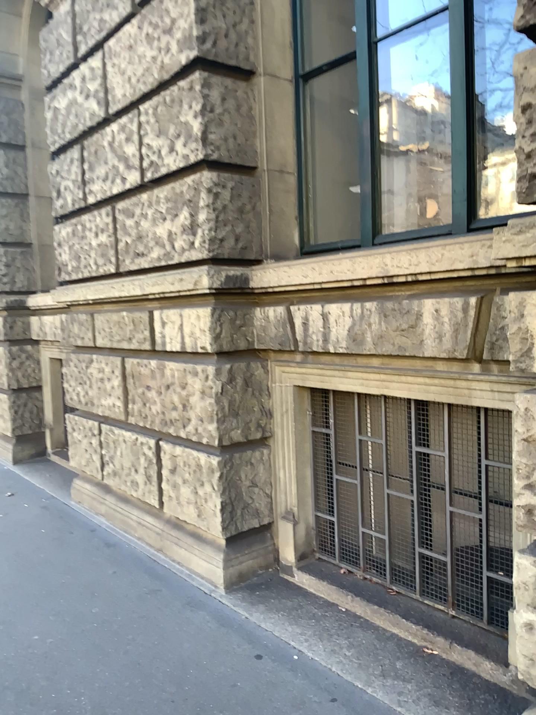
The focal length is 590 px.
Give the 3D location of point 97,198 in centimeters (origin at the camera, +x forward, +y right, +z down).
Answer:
(413, -118, -105)

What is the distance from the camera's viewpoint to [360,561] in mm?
3123

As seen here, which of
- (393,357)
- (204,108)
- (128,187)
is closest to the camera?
(393,357)

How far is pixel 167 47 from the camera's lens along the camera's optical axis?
3.32 meters

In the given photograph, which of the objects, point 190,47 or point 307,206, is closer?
point 190,47

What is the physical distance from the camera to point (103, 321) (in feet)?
14.0

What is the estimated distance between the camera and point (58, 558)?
3818 mm

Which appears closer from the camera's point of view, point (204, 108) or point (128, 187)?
point (204, 108)

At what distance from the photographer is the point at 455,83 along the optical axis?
2.60 m

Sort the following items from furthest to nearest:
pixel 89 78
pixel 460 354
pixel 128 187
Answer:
pixel 89 78 > pixel 128 187 > pixel 460 354

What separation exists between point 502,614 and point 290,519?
125 centimetres

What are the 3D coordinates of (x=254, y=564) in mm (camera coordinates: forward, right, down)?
(3398, -73, 1231)

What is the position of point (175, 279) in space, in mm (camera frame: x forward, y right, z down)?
(3428, -527, -407)

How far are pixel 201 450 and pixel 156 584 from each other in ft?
2.71

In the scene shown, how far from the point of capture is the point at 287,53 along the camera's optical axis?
3363mm

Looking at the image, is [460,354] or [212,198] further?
[212,198]

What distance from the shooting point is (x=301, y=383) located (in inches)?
122

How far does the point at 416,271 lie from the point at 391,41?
4.51 feet

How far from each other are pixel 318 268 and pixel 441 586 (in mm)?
1598

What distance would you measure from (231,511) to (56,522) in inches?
72.5

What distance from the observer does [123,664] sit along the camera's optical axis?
2.63 m

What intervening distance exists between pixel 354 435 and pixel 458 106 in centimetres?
164

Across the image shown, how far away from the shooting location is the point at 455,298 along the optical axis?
7.63 feet
